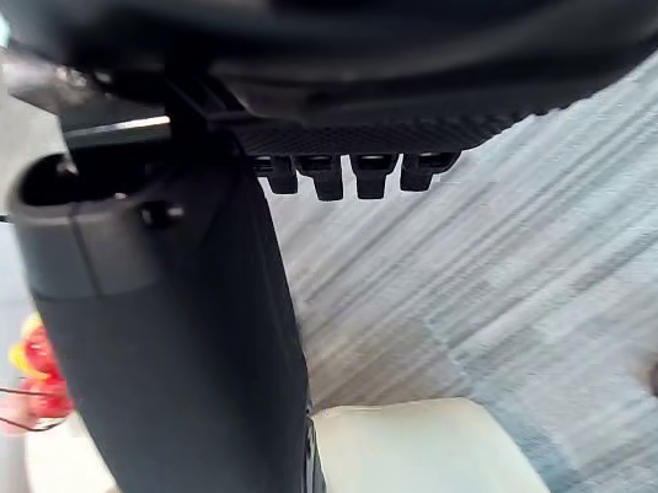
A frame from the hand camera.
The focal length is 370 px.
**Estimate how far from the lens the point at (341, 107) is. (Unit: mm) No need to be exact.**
54 mm

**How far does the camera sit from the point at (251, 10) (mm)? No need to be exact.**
42 mm

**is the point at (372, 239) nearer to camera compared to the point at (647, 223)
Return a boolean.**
False

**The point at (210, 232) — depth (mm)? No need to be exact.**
52 mm

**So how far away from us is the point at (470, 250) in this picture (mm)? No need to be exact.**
640 mm

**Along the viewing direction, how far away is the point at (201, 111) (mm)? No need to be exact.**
56 mm

